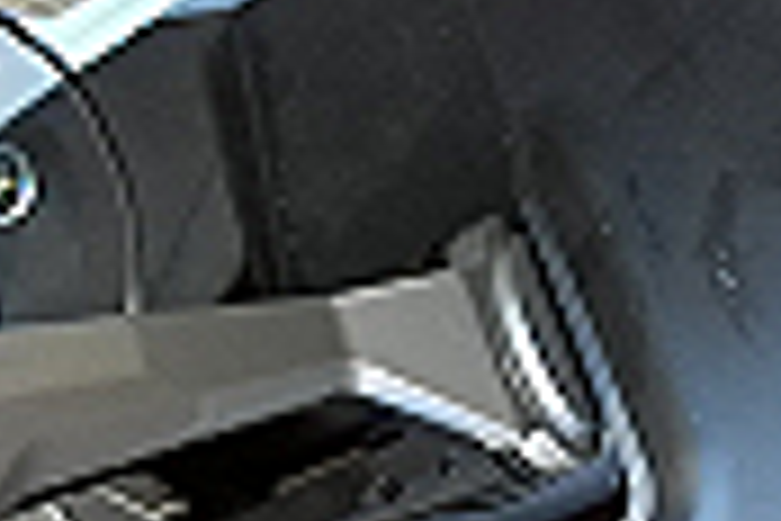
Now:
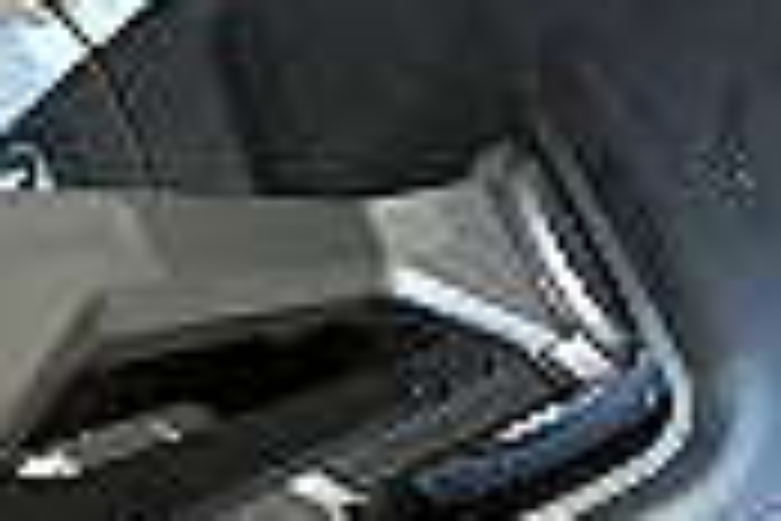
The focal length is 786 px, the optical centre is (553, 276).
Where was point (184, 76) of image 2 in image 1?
[179, 100]
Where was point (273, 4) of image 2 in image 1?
[278, 35]
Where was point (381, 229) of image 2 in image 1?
[351, 326]
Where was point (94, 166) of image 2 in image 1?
[81, 177]
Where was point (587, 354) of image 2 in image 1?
[549, 447]
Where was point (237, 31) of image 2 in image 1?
[239, 56]
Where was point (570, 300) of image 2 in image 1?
[534, 387]
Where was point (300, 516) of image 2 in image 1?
out of view
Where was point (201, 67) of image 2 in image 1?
[198, 93]
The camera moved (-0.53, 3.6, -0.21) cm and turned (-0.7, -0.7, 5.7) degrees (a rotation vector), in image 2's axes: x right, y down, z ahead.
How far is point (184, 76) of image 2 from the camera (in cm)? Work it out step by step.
Match in image 1: (179, 100)
Lens distortion: small
Without the rotation = (179, 100) rotated by (0.7, 0.7, -5.7) degrees = (174, 128)
Parallax in y = 128 - 76 = 52 px
Pixels from centre = 128 - 276 = -148 px
Depth = (focal length · move down - pixels from centre · move ahead) / parallax = (786 · 3.6 - (-148) · (-0.21)) / 52 = (2829.6 - 31.08) / 52 = 2798.52 / 52 = 53.8 cm
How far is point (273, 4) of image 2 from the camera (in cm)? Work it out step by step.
Match in image 1: (278, 35)
Lens distortion: small
Without the rotation = (278, 35) rotated by (0.7, 0.7, -5.7) degrees = (265, 54)
Parallax in y = 54 - 4 = 50 px
Pixels from centre = 54 - 276 = -222 px
Depth = (focal length · move down - pixels from centre · move ahead) / parallax = (786 · 3.6 - (-222) · (-0.21)) / 50 = (2829.6 - 46.62) / 50 = 2782.98 / 50 = 55.7 cm
